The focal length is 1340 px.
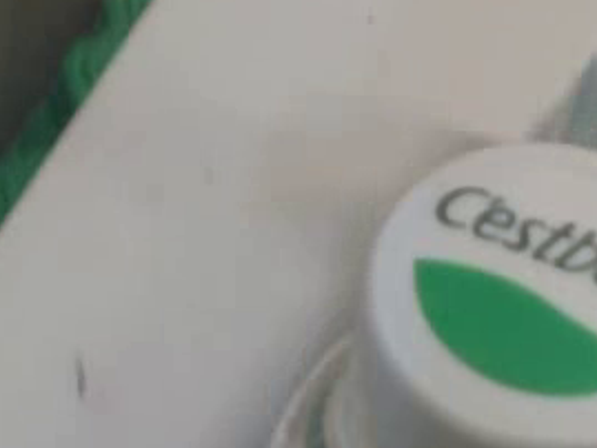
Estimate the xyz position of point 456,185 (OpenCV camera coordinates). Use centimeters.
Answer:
(1.6, -0.4, 13.7)

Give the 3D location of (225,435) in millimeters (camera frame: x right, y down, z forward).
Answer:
(-27, 78, 491)

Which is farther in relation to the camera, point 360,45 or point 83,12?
point 83,12

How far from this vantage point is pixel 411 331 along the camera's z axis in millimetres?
127

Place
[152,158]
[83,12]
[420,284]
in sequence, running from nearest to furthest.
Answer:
[420,284] → [152,158] → [83,12]

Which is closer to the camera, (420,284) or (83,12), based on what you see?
(420,284)

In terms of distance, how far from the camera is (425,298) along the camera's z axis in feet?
0.42

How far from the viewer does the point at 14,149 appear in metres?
0.82

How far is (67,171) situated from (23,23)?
432 mm

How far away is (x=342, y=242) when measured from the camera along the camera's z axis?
53.0 cm

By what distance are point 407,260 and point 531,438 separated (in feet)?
0.07

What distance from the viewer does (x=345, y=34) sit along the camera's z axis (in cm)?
57.9

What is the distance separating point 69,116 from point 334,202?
318mm

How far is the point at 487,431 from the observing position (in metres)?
0.12

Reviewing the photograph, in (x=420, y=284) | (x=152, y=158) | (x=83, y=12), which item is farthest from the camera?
(x=83, y=12)

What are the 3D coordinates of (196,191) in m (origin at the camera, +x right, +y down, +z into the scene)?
(-0.041, -0.013, 0.541)

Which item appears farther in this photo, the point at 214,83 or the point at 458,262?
the point at 214,83

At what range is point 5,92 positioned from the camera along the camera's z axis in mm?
950

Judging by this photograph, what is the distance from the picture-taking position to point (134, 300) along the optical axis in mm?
517

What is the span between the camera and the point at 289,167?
547 mm

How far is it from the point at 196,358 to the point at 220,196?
0.07 m

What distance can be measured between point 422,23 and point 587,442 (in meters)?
0.47

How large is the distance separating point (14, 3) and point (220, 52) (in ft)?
1.29
